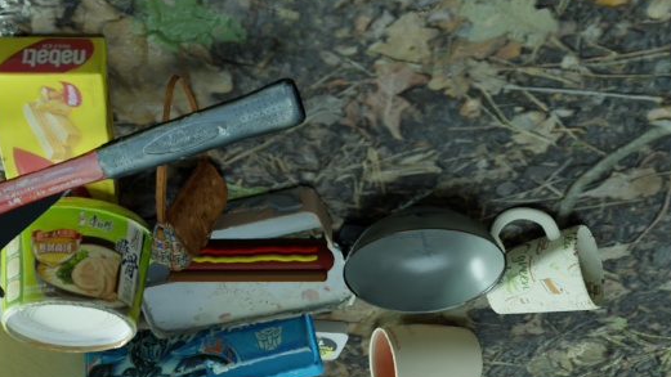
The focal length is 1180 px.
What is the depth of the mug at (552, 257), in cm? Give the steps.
Edge pixels: (486, 294), (602, 294)
Physical size ≈ 11.1 cm
Apparent size = 602 − 486 = 116 px
Depth = focal length × physical size / apparent size = 1180 × 11.1 / 116 = 112.9 cm
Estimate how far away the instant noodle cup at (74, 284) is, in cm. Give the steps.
Edge pixels: (74, 197), (74, 352)
Physical size ≈ 13.7 cm
Apparent size = 352 − 197 = 155 px
Depth = focal length × physical size / apparent size = 1180 × 13.7 / 155 = 104.3 cm
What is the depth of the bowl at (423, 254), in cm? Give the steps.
Edge pixels: (345, 262), (505, 262)
Physical size ≈ 15.2 cm
Apparent size = 505 − 345 = 160 px
Depth = focal length × physical size / apparent size = 1180 × 15.2 / 160 = 112.1 cm
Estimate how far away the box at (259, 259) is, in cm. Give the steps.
Edge pixels: (142, 297), (344, 257)
Physical size ≈ 19.9 cm
Apparent size = √((344 − 142)² + (297 − 257)²) = 206 px
Depth = focal length × physical size / apparent size = 1180 × 19.9 / 206 = 114.0 cm
